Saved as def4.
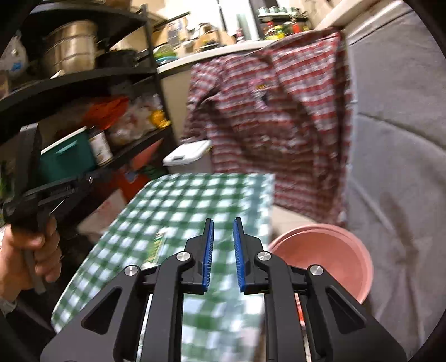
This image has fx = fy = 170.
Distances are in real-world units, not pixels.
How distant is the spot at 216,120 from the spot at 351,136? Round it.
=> approx. 0.64m
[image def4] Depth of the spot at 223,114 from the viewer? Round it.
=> approx. 0.78m
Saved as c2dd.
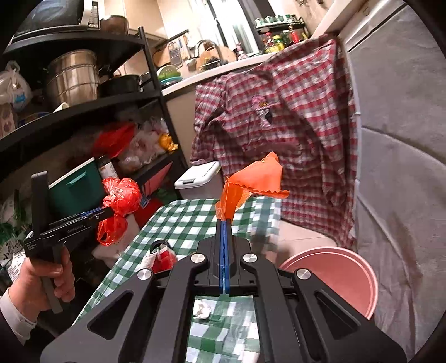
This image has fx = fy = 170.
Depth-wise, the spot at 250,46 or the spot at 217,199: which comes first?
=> the spot at 217,199
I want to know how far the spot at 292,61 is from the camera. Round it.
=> approx. 0.42m
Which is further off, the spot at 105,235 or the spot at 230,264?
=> the spot at 105,235
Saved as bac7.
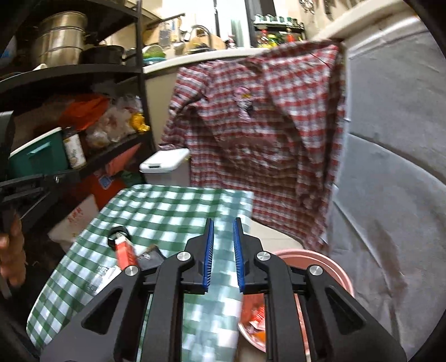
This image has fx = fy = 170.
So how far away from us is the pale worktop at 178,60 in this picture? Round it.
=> approx. 0.67m
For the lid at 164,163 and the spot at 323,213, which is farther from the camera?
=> the lid at 164,163
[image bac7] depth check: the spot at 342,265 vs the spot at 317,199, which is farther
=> the spot at 317,199
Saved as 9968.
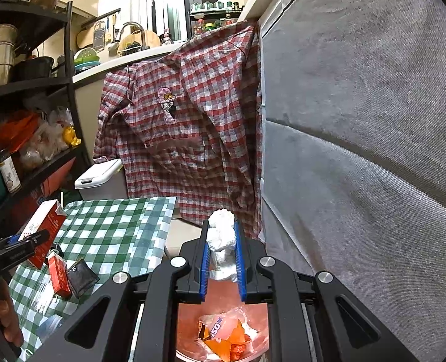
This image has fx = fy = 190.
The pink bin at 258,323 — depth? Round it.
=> approx. 0.39m
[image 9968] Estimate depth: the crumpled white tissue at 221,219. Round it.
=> approx. 0.12m
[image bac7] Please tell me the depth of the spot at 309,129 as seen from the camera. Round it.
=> approx. 0.42m
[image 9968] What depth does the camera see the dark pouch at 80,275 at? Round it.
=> approx. 0.28m
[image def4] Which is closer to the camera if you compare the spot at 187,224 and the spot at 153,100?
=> the spot at 187,224
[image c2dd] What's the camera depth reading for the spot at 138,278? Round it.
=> approx. 0.06m
